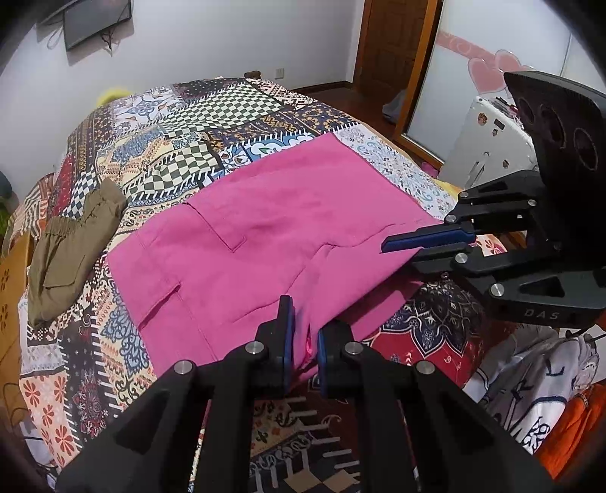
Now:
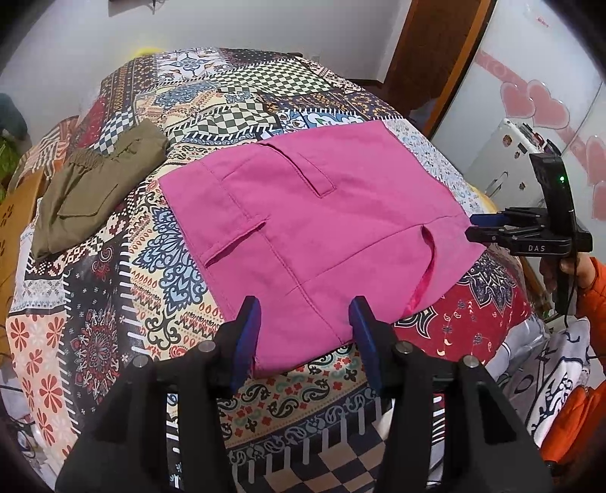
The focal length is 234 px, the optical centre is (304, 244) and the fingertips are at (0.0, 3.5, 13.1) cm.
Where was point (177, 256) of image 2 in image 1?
[129, 327]
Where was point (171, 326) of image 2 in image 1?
[132, 387]
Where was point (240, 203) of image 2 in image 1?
[161, 269]
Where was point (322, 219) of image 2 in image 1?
[233, 272]
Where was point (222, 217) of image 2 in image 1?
[150, 283]
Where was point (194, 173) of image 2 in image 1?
[130, 243]
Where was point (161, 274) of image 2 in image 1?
[120, 344]
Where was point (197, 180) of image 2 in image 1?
[132, 250]
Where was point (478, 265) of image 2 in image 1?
[431, 298]
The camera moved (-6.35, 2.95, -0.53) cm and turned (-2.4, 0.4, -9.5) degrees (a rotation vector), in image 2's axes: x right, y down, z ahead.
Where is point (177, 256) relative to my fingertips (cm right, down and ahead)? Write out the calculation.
In image 1: (129, 327)
Lens distortion: too large to triangulate
Depth ≈ 15.2 cm
Right of the camera ≈ -9.3 cm
Down from the camera ≈ 0.9 cm
From the fingertips = (right, down, depth) - fingertips = (-9.3, 0.9, 15.2) - (0.0, 3.5, 13.1) = (-9.3, -2.6, 2.1) cm
Between the fingers? no
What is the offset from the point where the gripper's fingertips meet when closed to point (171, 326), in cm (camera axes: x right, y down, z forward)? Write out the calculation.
In image 1: (132, 387)
Lens distortion: too large to triangulate
Depth ≈ 12.4 cm
Right of the camera ≈ -8.5 cm
Down from the camera ≈ 5.2 cm
From the fingertips = (right, down, depth) - fingertips = (-8.5, 5.2, 12.4) - (0.0, 3.5, 13.1) = (-8.5, 1.7, -0.7) cm
Between the fingers? no
